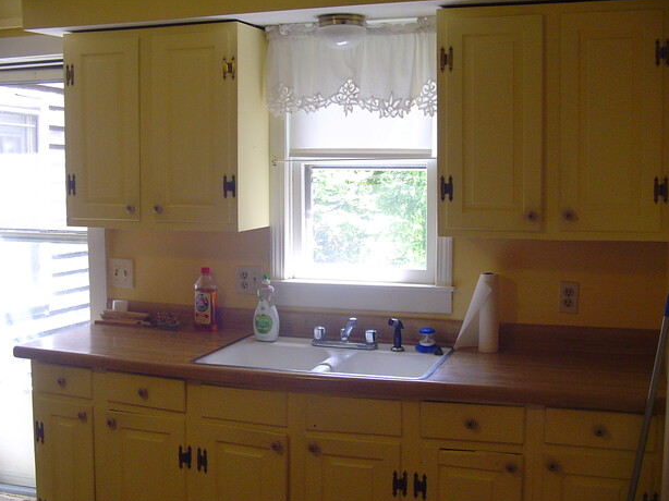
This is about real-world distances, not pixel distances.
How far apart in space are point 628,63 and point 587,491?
130 centimetres

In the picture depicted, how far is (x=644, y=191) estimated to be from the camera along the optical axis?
2.49m

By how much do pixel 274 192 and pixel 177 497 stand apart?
1.20 meters

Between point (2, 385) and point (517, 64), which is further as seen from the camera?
point (2, 385)

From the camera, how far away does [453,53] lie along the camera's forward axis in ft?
8.59

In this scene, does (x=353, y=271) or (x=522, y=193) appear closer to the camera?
(x=522, y=193)

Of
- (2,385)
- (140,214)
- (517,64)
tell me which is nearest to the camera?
(517,64)

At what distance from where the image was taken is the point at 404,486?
8.11ft

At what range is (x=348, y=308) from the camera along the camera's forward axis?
3101 mm

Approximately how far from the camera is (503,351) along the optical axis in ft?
9.28

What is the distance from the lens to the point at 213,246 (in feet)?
10.9

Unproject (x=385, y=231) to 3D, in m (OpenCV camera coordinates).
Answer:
(0.20, -0.07, 3.13)

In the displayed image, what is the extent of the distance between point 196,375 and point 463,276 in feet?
3.39

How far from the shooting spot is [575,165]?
2553 mm

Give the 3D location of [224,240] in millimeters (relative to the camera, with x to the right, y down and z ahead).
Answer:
(-448, -42, 3292)

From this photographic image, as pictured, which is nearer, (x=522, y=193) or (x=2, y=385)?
(x=522, y=193)

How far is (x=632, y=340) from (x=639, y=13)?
1081 mm

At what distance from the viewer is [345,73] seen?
2943 millimetres

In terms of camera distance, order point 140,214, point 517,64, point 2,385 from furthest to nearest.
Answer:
point 2,385 → point 140,214 → point 517,64

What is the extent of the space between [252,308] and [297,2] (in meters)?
1.22

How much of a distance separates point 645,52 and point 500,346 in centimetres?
109

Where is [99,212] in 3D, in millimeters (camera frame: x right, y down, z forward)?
(-900, -144, 3081)

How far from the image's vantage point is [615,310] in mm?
2802
